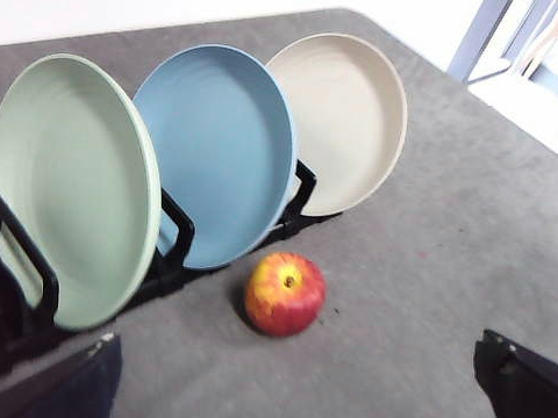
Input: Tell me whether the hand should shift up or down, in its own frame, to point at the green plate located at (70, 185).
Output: down
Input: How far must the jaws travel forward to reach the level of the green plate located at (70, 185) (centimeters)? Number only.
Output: 31.7
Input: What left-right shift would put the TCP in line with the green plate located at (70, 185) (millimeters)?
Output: 193 left
